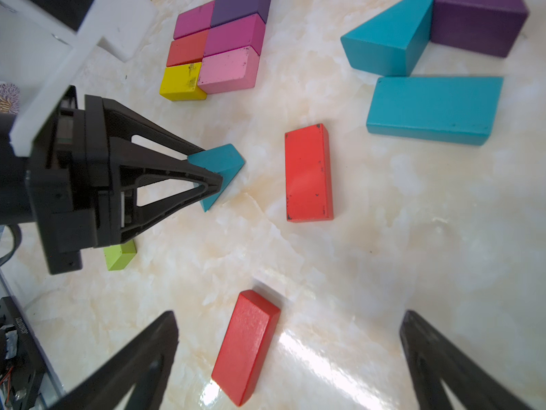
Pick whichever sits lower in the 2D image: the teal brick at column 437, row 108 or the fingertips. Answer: The fingertips.
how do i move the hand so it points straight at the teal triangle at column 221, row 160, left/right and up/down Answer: 5.8cm to the left, 2.7cm up.
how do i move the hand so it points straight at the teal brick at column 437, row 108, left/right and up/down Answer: 8.0cm to the right, 7.2cm up.
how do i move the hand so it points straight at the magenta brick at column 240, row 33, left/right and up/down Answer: 4.6cm to the left, 11.9cm up.
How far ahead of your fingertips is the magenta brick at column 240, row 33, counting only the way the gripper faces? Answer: 18.6cm.
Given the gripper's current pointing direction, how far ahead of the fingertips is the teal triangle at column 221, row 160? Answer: 12.4cm.
